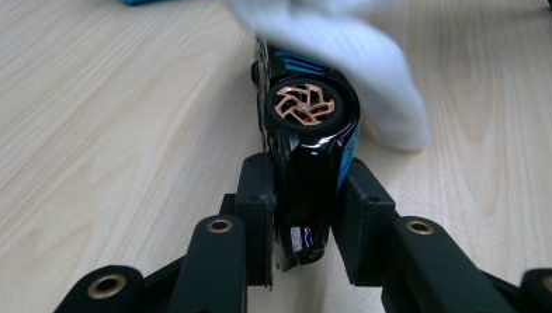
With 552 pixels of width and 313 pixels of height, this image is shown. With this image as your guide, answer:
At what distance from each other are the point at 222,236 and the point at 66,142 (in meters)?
0.144

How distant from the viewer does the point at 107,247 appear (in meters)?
0.128

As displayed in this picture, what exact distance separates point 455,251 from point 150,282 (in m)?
0.063

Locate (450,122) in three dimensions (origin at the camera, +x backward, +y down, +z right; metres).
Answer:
(-0.166, -0.018, 0.095)

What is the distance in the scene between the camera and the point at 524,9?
0.234 metres

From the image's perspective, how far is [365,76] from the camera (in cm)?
10.0

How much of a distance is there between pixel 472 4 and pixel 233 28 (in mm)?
189

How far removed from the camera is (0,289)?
11.8 centimetres

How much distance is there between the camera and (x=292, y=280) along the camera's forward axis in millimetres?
119

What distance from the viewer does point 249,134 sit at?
0.164 meters

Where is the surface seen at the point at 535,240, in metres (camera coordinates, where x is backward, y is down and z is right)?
(-0.126, 0.035, 0.108)

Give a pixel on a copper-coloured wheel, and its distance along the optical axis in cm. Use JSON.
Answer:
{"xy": [305, 105], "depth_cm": 7.1}

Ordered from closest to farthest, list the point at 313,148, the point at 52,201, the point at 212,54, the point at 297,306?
the point at 313,148
the point at 297,306
the point at 52,201
the point at 212,54

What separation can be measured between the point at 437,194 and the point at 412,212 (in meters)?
0.017

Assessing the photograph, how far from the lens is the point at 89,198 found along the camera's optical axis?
0.467 ft

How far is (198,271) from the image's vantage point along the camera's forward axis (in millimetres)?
55

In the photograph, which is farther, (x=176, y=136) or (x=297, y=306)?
(x=176, y=136)

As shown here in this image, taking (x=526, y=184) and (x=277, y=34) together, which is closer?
(x=277, y=34)
